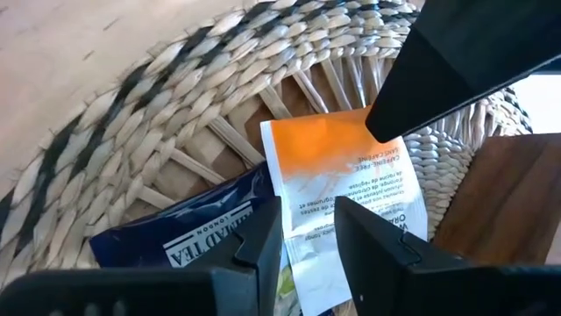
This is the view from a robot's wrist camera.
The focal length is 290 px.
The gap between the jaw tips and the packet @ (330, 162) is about 1.9 centimeters.
